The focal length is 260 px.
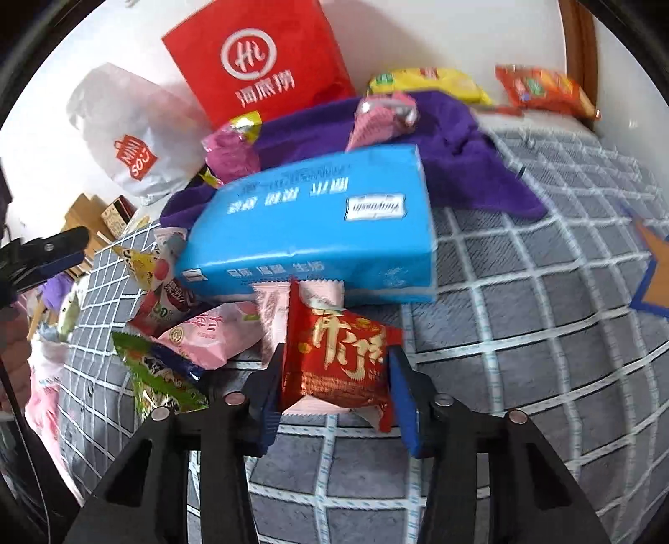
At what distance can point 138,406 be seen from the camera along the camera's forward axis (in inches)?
4.71

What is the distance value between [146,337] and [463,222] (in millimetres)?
232

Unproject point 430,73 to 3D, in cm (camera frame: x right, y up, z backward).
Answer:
(13.9, 32.1, -27.6)

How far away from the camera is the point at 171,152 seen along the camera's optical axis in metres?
0.33

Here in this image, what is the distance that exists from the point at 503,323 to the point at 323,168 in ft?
0.44

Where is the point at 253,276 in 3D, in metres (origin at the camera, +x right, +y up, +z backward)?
(-0.046, 0.004, -0.133)

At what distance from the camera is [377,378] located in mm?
103

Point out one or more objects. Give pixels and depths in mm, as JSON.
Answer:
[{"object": "blue tissue box", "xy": [318, 221], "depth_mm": 118}, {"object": "pale pink packet", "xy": [274, 311], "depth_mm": 132}, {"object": "red snack packet", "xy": [340, 355], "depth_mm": 100}]

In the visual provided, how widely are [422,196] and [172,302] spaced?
0.534ft

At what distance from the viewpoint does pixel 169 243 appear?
0.449ft

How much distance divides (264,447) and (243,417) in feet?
0.04

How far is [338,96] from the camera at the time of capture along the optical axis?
0.29 metres

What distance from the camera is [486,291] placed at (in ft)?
0.44

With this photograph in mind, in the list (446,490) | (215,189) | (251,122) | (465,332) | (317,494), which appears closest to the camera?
(446,490)

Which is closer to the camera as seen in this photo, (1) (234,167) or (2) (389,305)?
(2) (389,305)

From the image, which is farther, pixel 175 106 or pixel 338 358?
pixel 175 106

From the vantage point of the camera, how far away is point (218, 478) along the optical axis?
43 mm

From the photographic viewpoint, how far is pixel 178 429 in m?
0.06
